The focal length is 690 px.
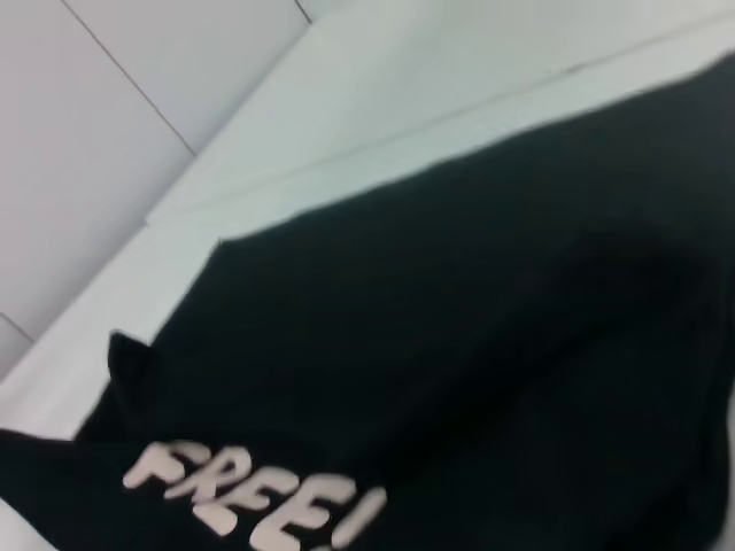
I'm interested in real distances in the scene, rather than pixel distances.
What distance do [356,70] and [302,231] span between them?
386mm

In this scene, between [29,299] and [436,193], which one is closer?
[436,193]

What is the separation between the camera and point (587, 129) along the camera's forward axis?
1.583ft

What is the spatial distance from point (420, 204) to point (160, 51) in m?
0.768

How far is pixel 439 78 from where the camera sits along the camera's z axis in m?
0.736

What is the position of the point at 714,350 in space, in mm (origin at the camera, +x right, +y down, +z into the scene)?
(141, 30, 291)

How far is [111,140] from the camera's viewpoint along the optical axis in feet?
3.516

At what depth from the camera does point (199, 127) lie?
1.183 m

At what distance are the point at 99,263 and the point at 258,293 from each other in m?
0.552

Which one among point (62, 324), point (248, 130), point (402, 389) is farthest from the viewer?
point (248, 130)

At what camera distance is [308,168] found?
0.782 m

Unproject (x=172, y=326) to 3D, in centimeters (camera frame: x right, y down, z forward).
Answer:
(-18.8, 4.6, 64.9)

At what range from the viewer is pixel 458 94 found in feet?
2.208

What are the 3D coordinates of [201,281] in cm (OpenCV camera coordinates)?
(-17.3, 0.4, 69.7)

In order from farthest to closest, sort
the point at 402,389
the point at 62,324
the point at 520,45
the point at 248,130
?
the point at 248,130 > the point at 62,324 > the point at 520,45 > the point at 402,389

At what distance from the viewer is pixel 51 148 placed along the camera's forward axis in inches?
39.63

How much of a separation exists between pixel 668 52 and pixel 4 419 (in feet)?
2.449

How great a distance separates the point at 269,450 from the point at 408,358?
9.7 centimetres

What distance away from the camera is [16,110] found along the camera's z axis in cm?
97.4

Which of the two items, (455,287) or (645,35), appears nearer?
(455,287)

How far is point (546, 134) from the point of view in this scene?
1.677ft

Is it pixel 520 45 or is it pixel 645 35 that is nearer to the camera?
pixel 645 35

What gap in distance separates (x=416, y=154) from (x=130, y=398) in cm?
32.1
